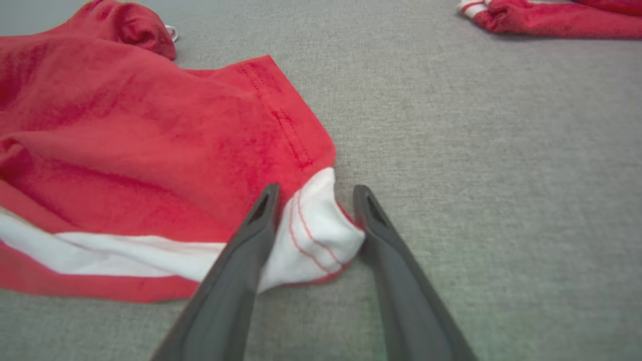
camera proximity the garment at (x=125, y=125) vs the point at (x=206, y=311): the point at (x=206, y=311)
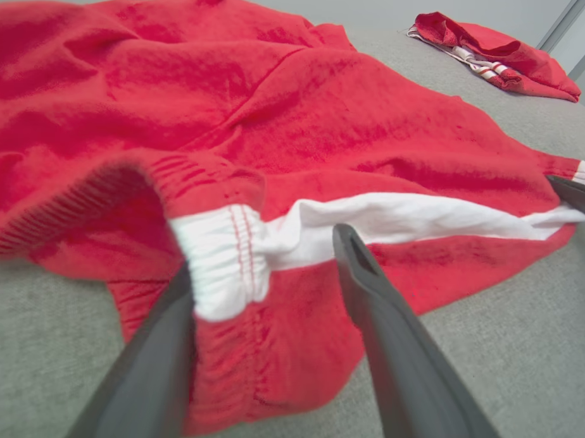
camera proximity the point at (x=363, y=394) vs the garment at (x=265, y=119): the point at (x=363, y=394)
